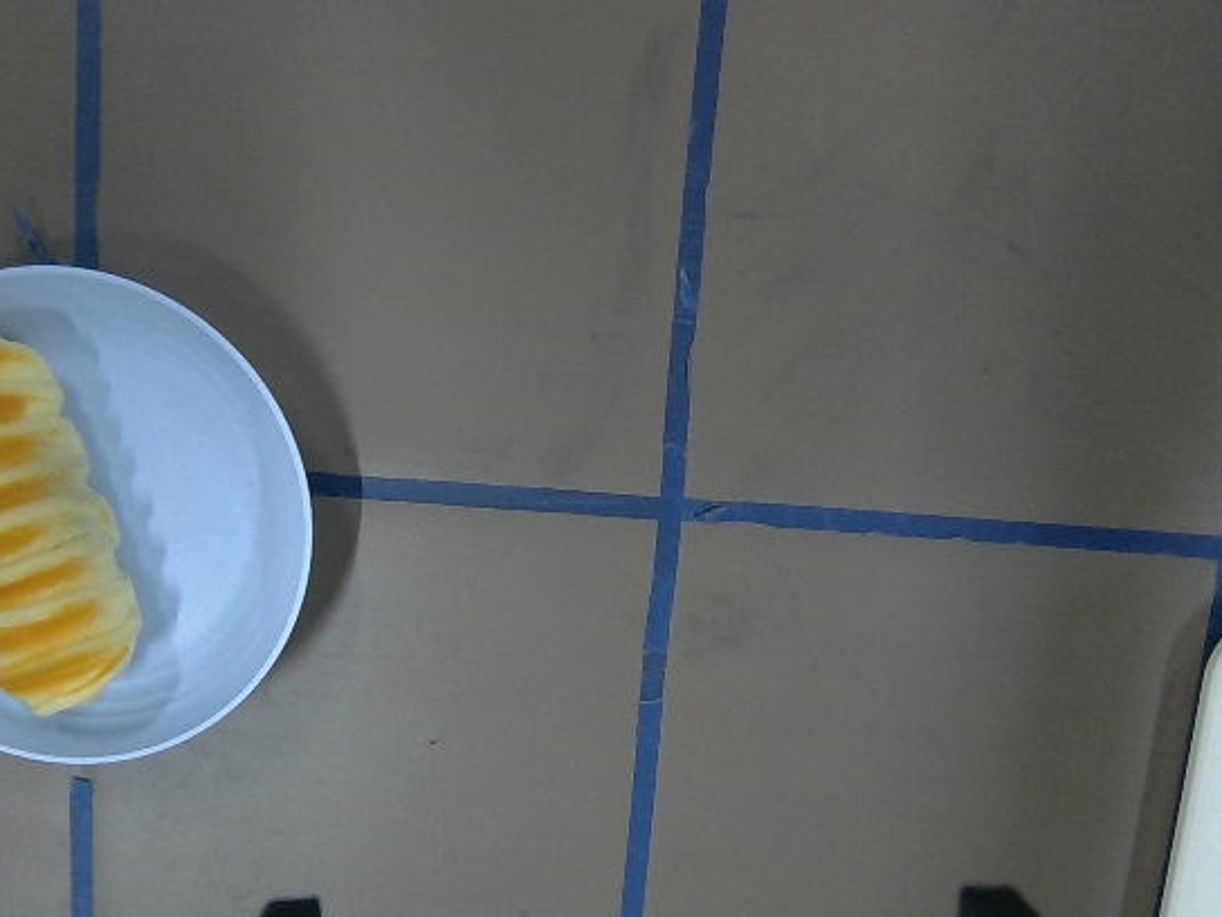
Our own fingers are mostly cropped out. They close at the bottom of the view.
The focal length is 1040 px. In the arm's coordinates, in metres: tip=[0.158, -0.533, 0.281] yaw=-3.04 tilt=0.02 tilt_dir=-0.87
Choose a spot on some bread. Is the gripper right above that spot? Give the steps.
Bread: pixel (25, 538)
Where the gripper would land: (593, 609)
Gap right in the image ≈ -0.218 m
Gap up in the image ≈ 0.040 m
Image right, in the arm's axes = (cos(yaw), sin(yaw)) = (cos(-3.04), sin(-3.04)) = (-0.995, -0.101)
Image up, in the arm's axes = (-sin(yaw), cos(yaw)) = (0.101, -0.995)
Move = gap right × image right + gap up × image up = -0.218 × (-0.995, -0.101) + 0.040 × (0.101, -0.995) = (0.221, -0.018) m
Goal = tip + move = (0.158, -0.533) + (0.221, -0.018) = (0.379, -0.551) m
Length of the move = √(0.221² + (-0.018)²) = 0.222 m
Lined up (within 0.02 m)? 0.222 ≥ 0.02, so no
